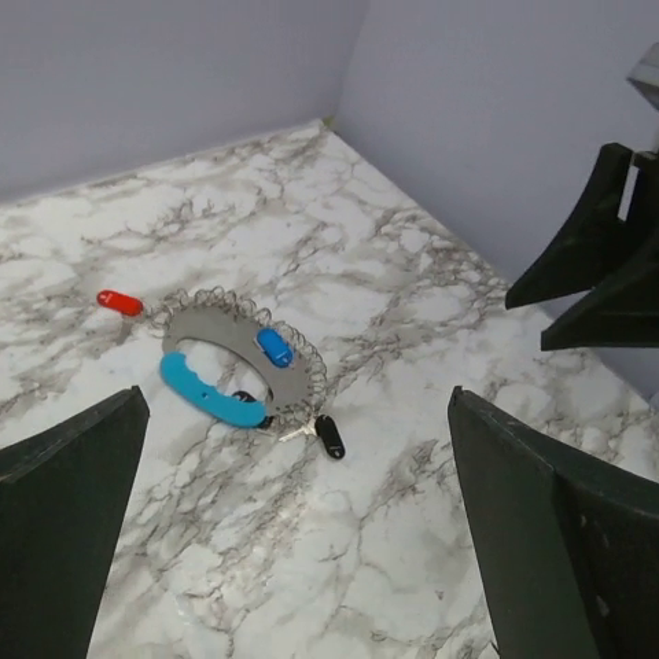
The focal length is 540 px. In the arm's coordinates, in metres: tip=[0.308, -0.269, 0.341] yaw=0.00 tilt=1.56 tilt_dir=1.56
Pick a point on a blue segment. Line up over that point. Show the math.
Blue segment: at (243, 415)
Going straight down, the gripper lands at: (186, 632)
Error right in the image ~ 0.026 m
Error up in the image ~ 0.185 m
Image right, in the arm's axes = (cos(yaw), sin(yaw)) = (cos(0.00), sin(0.00)) = (1.000, 0.000)
Image up, in the arm's axes = (-sin(yaw), cos(yaw)) = (0.000, 1.000)
Move = error right * image right + error up * image up = 0.026 * (1.000, 0.000) + 0.185 * (0.000, 1.000) = (0.026, 0.185) m
New position = tip + move = (0.308, -0.269) + (0.026, 0.185) = (0.334, -0.084) m
Length of the move = sqrt(0.026**2 + 0.185**2) = 0.187 m
Lined up already (within 0.02 m)? 0.187 >= 0.02, so no
